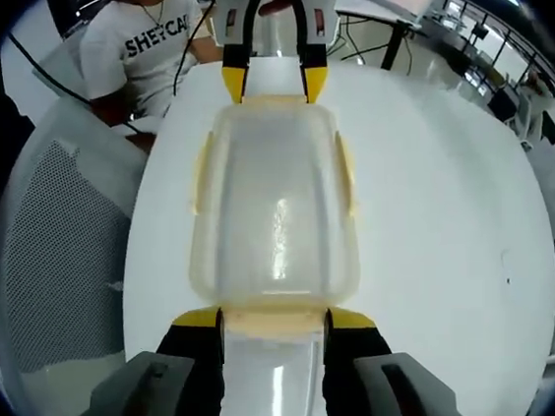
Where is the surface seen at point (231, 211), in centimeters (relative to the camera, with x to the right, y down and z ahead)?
(-4.2, 0.3, 18.8)

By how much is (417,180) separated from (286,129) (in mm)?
191

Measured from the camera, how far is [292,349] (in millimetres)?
163

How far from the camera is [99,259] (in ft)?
0.594

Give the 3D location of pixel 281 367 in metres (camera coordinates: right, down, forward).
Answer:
(0.006, 0.150, 0.155)

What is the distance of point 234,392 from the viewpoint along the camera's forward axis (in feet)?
0.464

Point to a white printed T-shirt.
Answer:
[145, 47]

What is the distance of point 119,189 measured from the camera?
22.0 cm

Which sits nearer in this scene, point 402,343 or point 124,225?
point 402,343

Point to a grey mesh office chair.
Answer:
(56, 244)

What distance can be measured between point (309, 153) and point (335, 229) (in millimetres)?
82

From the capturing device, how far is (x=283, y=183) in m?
0.198

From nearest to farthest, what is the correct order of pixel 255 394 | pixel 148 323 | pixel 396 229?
pixel 255 394
pixel 148 323
pixel 396 229

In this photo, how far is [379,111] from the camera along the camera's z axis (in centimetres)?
29.5

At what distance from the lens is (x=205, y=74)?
0.343 meters

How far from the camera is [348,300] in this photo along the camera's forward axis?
0.181 m

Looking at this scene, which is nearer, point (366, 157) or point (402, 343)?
point (402, 343)

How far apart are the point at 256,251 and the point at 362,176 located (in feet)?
0.518

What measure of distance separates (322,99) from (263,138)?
158 millimetres

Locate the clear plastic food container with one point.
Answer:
[277, 214]

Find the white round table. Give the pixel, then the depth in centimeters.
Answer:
(440, 224), 21.5 centimeters
